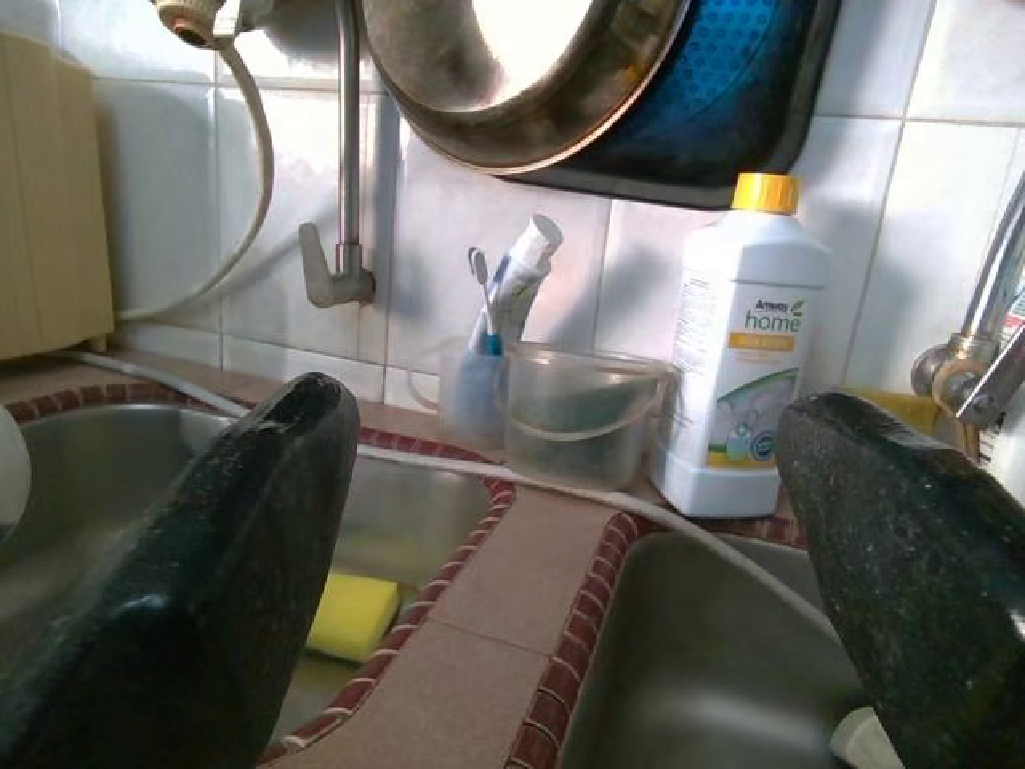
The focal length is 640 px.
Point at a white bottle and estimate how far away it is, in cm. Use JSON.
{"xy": [756, 271], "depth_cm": 39.2}
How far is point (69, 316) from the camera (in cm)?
61.4
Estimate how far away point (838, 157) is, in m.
0.453
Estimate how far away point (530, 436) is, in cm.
44.5
